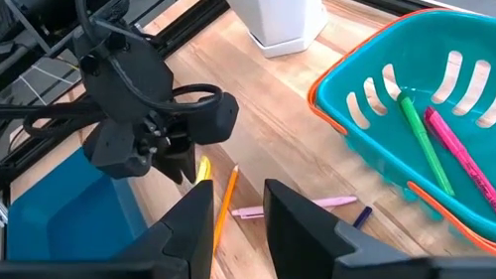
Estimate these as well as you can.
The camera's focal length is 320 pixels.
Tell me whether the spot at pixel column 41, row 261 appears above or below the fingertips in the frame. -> below
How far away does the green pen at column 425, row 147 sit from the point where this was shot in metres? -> 0.339
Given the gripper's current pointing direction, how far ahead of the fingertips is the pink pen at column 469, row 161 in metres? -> 0.188
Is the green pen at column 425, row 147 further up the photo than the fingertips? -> yes
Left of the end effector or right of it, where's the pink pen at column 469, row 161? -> right
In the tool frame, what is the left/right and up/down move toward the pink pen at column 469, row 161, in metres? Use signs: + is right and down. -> (0.242, 0.076)
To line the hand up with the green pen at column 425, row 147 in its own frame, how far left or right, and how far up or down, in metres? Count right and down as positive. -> (0.216, 0.074)
